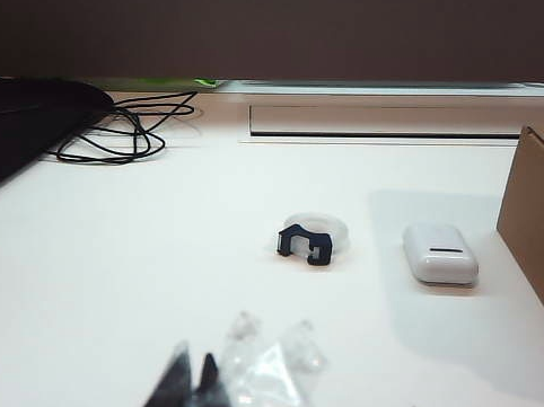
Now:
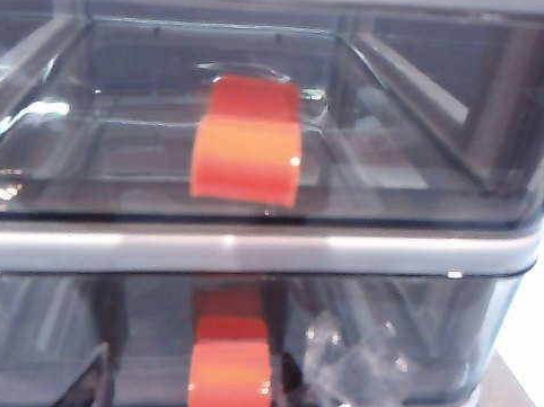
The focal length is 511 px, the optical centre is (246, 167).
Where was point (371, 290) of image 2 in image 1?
out of view
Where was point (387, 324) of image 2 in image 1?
out of view
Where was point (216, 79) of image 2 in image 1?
out of view
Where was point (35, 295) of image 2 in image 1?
out of view
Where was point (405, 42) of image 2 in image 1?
out of view
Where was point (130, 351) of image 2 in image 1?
out of view
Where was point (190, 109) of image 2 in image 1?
out of view
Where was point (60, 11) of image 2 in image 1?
out of view
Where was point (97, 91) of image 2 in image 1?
out of view
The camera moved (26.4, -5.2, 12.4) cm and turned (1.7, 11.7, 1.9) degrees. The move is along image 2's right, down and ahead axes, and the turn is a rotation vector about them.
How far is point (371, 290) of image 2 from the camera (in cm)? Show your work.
In image 1: out of view, so can't triangulate
Estimated depth ≈ 11.3 cm
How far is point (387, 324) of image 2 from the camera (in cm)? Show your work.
In image 1: out of view, so can't triangulate
Estimated depth ≈ 11.9 cm
